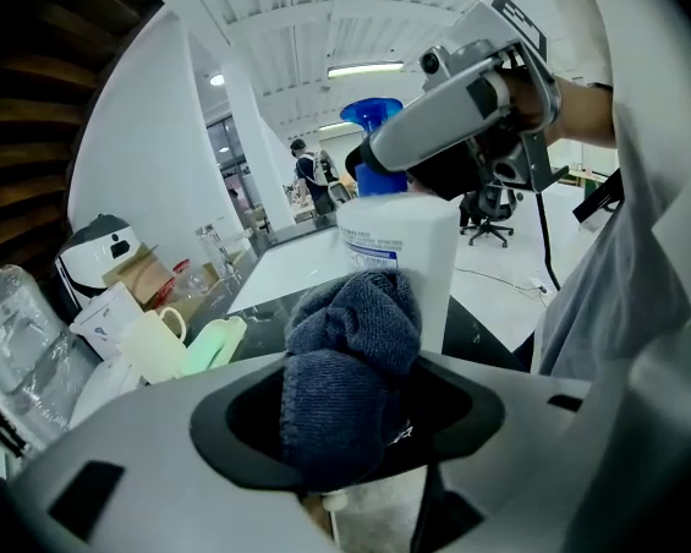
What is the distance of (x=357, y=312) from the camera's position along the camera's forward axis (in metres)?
0.088

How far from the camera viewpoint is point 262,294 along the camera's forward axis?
39.0 cm

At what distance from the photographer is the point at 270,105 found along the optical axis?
2600 mm

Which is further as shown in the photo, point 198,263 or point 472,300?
point 472,300

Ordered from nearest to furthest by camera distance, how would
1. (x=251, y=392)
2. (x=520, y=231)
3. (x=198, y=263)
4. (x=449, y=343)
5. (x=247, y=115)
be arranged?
(x=251, y=392), (x=449, y=343), (x=198, y=263), (x=247, y=115), (x=520, y=231)

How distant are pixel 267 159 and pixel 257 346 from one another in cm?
198.6

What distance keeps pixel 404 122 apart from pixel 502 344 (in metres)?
0.201

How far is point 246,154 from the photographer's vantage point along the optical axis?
5.000 ft

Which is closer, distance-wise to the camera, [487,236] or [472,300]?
[472,300]

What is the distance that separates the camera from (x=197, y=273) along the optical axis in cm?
105.3

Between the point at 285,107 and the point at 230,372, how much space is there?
180.64 inches

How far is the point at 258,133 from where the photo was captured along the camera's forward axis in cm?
145.5

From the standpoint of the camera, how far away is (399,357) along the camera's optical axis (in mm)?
81

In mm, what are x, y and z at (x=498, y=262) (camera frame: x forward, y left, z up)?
(1619, -1618, 125)

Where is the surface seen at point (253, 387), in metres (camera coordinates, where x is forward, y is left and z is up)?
(0.069, 0.039, -0.048)

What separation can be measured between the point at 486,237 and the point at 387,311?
274.4cm

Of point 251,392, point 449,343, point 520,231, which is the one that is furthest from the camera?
point 520,231

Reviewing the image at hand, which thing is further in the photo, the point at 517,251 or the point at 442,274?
the point at 517,251

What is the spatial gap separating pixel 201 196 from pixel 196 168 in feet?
0.603

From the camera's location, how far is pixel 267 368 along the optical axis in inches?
3.18

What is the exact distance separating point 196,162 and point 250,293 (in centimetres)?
111.0

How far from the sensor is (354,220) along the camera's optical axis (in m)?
0.099

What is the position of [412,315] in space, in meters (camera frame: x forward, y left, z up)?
(0.091, -0.034, -0.020)
